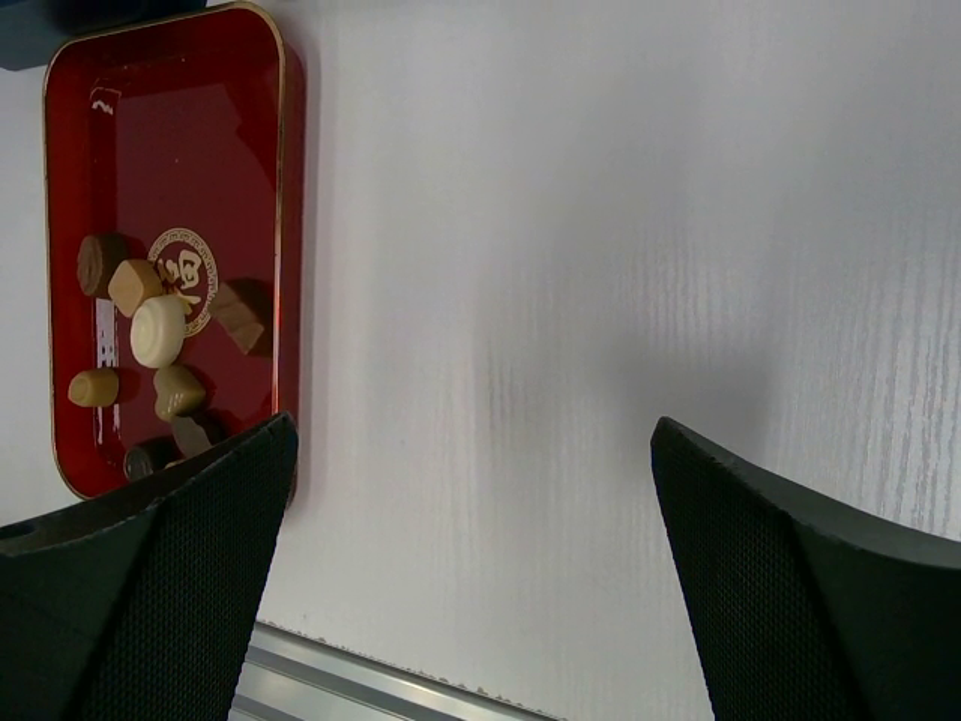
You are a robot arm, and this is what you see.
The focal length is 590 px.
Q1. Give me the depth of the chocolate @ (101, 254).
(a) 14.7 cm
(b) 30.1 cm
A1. (b) 30.1 cm

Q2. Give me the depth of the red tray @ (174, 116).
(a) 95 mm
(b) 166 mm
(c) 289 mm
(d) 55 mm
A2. (c) 289 mm

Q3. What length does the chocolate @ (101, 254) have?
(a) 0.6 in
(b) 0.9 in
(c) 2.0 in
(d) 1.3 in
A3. (d) 1.3 in

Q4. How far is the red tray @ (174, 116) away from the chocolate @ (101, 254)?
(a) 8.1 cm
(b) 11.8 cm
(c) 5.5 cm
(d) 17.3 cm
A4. (a) 8.1 cm

